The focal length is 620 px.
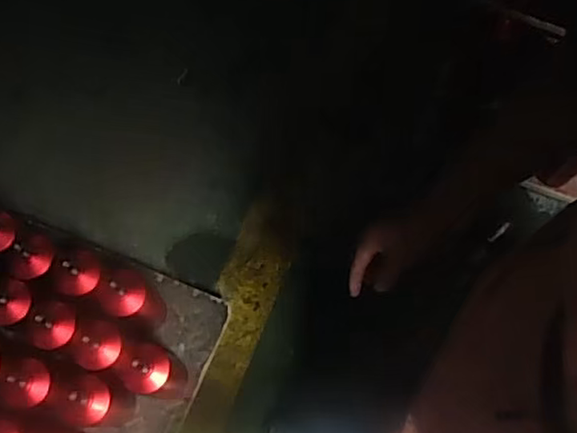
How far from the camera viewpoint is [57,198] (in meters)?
1.36

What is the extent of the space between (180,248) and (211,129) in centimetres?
27.6

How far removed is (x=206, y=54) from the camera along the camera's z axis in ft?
4.17

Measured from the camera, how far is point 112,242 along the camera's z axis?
54.58 inches

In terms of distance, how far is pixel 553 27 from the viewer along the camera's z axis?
93.3cm

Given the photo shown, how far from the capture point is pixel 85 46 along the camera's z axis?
126.2 cm

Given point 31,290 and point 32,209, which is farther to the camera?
point 32,209

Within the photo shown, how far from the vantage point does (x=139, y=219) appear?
1387 millimetres

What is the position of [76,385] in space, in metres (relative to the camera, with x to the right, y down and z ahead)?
(-0.345, 0.275, 1.015)

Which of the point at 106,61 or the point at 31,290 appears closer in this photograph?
the point at 31,290

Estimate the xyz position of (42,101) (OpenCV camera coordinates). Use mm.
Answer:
(-520, -244, 1331)

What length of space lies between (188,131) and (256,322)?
1.466ft

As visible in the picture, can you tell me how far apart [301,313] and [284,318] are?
0.144 ft

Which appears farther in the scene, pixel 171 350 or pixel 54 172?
pixel 54 172

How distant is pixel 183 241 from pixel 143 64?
0.39 metres

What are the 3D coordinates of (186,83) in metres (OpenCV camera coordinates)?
(-0.216, -0.282, 1.324)

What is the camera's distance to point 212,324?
3.970ft

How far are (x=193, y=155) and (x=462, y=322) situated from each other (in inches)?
36.73

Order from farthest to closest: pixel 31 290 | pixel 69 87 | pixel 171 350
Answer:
pixel 69 87 → pixel 171 350 → pixel 31 290

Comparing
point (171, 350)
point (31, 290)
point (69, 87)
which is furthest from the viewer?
point (69, 87)

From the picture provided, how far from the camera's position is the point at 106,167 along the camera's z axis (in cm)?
138.9

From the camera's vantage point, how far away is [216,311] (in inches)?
48.01

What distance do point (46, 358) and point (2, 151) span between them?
55.9 cm
